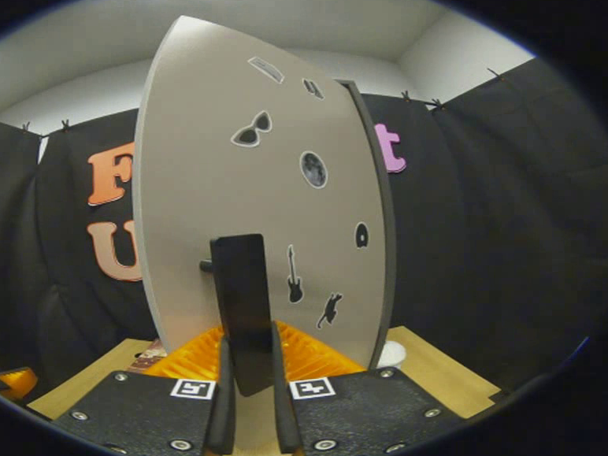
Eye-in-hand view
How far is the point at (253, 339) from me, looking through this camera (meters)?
Approximately 0.123 m

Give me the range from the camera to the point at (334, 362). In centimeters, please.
Approximately 9.3 cm

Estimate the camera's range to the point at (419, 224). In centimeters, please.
Approximately 97.3 cm

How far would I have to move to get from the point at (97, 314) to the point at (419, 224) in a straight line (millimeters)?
Approximately 1517 mm

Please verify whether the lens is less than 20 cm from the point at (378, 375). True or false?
True

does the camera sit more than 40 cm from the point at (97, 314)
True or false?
True

